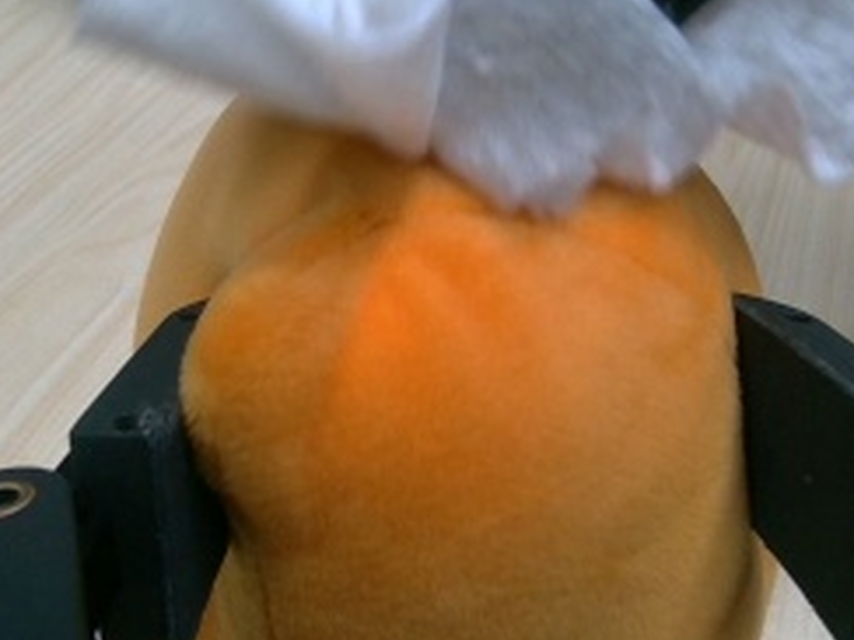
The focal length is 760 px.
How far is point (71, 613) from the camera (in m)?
0.053
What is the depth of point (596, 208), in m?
0.075
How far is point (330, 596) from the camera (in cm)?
7.2
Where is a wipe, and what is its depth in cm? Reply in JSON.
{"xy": [414, 5], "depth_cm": 6.0}
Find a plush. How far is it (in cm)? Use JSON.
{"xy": [460, 379], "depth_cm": 6.8}
